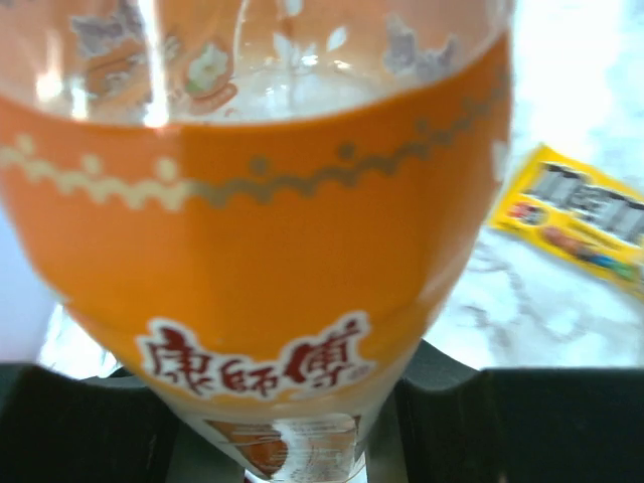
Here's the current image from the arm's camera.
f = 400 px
Tell me the distance from the viewpoint to the spot at (612, 125).
a) 0.12 m
b) 0.25 m
-> b
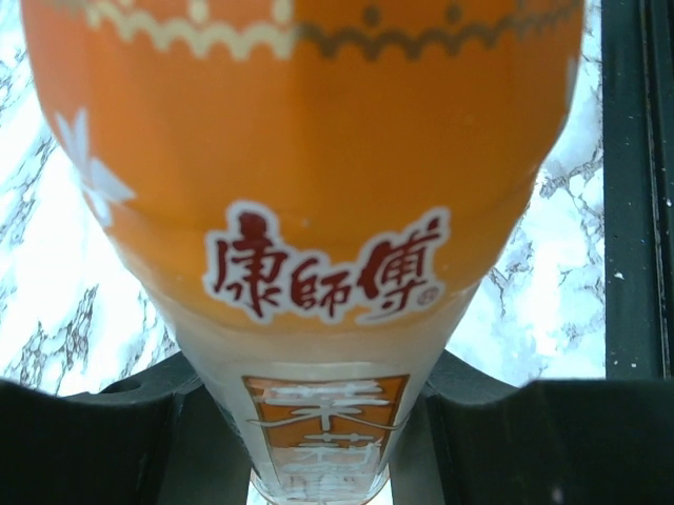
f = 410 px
Tell me the distance from the viewpoint to the spot at (194, 87).
a) 0.04 m
b) 0.06 m
-> a
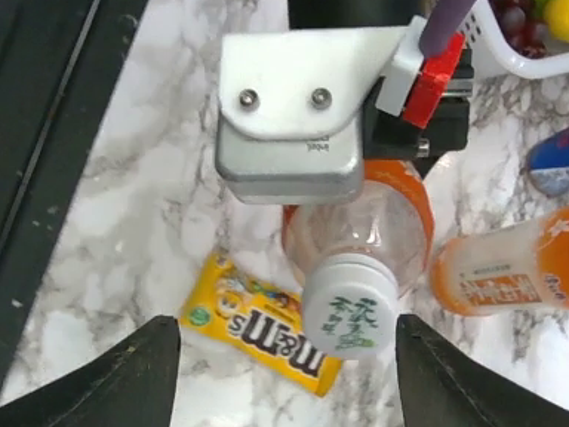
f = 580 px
Tell me the distance from the viewpoint to the spot at (17, 285).
a) 0.41 m
b) 0.21 m
-> a
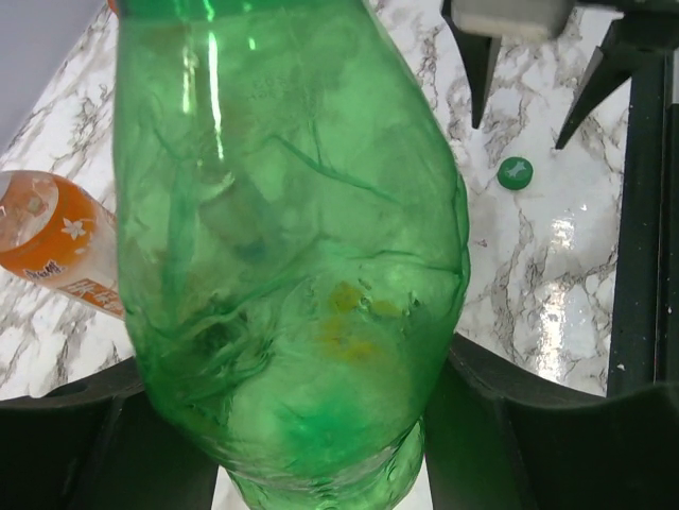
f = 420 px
Tell me the distance from the viewpoint to the spot at (475, 192).
a) 0.39 m
b) 0.66 m
c) 1.11 m
-> a
